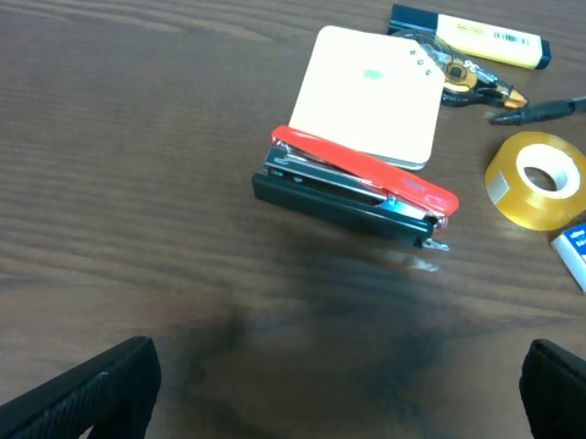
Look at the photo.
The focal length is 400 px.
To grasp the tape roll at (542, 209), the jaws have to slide right.
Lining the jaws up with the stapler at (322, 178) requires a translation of 0.3 inches left and 0.1 inches up.
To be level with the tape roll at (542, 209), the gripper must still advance 4.6 inches.
